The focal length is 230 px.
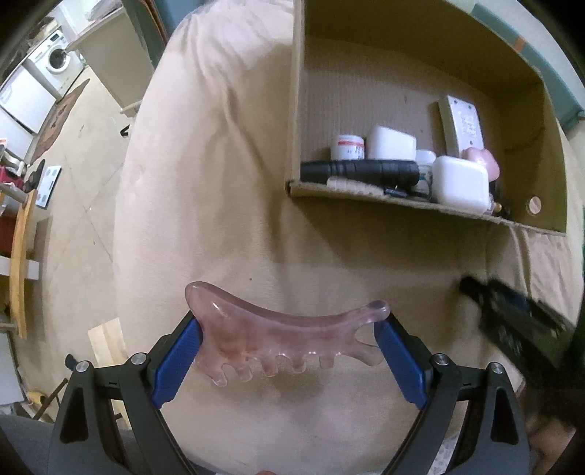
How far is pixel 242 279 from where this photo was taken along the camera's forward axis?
0.16 metres

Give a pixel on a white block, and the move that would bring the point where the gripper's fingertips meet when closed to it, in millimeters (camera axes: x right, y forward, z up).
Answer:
[391, 143], offset (80, 20, 118)

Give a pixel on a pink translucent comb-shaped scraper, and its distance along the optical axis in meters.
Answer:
(284, 336), 0.100 meters

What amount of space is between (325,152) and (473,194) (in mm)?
127

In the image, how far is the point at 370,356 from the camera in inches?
4.18

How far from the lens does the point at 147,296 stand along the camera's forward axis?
0.517 ft

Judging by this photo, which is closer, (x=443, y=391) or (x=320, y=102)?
(x=443, y=391)

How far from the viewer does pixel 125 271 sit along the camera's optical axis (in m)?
0.16

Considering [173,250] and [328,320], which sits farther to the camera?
[173,250]

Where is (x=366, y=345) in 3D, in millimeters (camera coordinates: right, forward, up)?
(40, 107, -51)

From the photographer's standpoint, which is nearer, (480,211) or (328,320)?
(328,320)

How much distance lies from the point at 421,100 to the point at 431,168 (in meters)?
0.09

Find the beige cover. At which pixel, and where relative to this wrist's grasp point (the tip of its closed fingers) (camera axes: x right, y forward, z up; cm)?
(204,204), offset (-7.0, 4.2, 7.1)

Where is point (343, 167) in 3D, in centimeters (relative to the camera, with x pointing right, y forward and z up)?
(3.6, 14.0, 5.4)

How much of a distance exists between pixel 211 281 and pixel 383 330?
12.3cm

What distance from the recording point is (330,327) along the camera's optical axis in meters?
0.10

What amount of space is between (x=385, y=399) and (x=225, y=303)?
153mm

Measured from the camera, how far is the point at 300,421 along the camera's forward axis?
14.0cm

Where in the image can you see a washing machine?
(55, 60)

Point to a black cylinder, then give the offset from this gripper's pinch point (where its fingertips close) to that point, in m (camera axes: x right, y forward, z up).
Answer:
[361, 171], offset (0.048, 0.010, 0.087)

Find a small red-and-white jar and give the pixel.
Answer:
(347, 146)

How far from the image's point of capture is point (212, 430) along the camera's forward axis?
0.445 ft

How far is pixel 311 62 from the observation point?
6.23 inches
